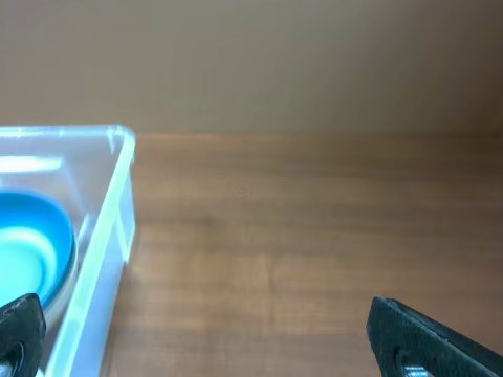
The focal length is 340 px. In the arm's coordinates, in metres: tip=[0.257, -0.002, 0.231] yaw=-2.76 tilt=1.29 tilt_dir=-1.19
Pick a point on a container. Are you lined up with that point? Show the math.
Container: at (67, 161)
Where the gripper would land, going straight down: below the image
Error right in the image ≈ -0.186 m
Error up in the image ≈ 0.291 m
Image right, in the arm's axes = (cos(yaw), sin(yaw)) = (cos(-2.76), sin(-2.76)) = (-0.928, -0.372)
Image up, in the arm's axes = (-sin(yaw), cos(yaw)) = (0.372, -0.928)
Move = error right · image right + error up · image up = -0.186 · (-0.928, -0.372) + 0.291 · (0.372, -0.928) = (0.281, -0.201) m
Goal = tip + move = (0.257, -0.002) + (0.281, -0.201) = (0.538, -0.203) m
Length of the move = √(0.281² + (-0.201)²) = 0.345 m
Lined up (within 0.02 m)? 0.345 ≥ 0.02, so no
